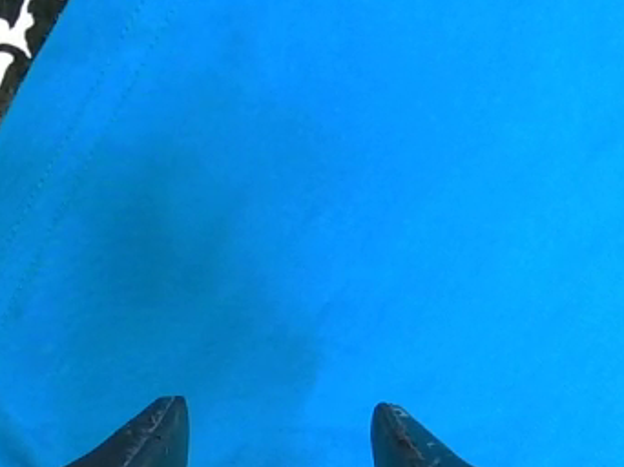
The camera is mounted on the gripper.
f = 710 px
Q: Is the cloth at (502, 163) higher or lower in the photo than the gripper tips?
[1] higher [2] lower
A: 1
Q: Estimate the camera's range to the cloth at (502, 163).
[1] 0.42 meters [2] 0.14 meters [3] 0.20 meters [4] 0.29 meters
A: 3
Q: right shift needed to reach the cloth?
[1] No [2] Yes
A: 2
